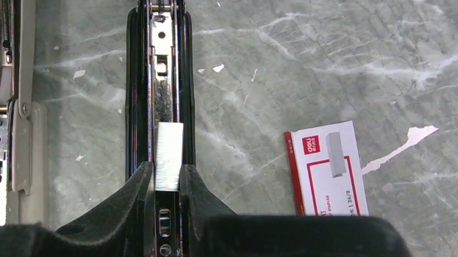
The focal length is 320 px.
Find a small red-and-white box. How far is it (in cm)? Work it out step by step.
Location: (322, 149)
Opposite edges: (293, 179), (360, 168)
Size in pixels = sqrt((360 - 293)^2 + (179 - 168)^2) = 68 px
Real size ≈ 4.0 cm
Distance = focal length * real size / size in pixels = 320 * 4.0 / 68 = 18.8 cm
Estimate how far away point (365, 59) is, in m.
0.202
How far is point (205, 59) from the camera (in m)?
0.193
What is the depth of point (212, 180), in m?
0.190
